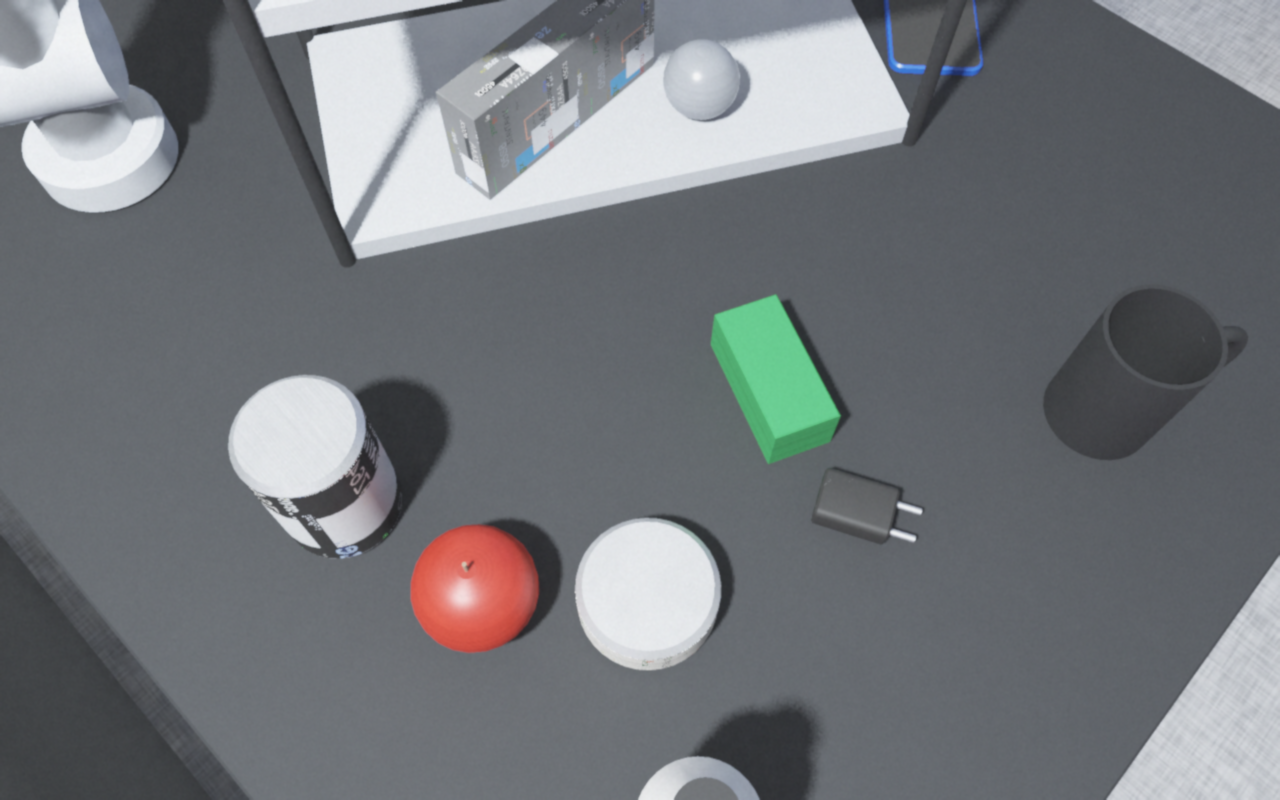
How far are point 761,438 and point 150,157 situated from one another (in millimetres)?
485

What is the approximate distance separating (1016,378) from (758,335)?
0.605 ft

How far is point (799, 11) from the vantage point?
836mm

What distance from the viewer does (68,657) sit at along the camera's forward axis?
3.740 ft

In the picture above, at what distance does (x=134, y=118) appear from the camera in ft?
2.490

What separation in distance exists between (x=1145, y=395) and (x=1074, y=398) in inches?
2.11

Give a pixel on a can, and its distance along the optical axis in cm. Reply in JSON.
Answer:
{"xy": [317, 465], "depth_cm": 55.2}

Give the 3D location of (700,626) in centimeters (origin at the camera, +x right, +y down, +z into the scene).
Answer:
(3.5, 12.9, 58.9)

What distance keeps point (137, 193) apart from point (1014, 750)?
2.303ft

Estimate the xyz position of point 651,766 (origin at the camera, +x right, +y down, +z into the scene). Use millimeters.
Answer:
(7, 209, 588)

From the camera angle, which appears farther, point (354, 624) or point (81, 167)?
point (81, 167)

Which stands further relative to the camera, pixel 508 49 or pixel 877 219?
pixel 877 219

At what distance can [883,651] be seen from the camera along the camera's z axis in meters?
0.618

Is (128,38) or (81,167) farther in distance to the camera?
(128,38)

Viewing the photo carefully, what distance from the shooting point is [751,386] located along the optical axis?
0.653 meters

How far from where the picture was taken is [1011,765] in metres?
0.589

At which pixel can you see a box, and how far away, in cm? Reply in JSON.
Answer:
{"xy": [542, 86], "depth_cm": 70.9}

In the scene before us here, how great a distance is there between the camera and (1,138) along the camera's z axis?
0.795 metres

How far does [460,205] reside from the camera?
74.6cm
